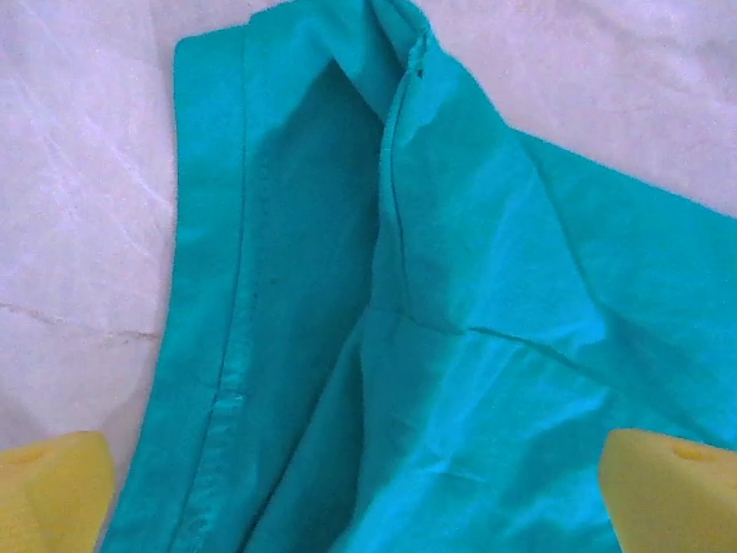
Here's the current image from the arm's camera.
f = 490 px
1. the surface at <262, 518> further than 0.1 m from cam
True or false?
true
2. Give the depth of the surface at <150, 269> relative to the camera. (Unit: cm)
11.9 cm
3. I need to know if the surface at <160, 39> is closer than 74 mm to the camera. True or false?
false
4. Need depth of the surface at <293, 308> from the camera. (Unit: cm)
12.7 cm
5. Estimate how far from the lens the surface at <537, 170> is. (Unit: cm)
14.5 cm
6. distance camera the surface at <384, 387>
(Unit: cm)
12.0 cm
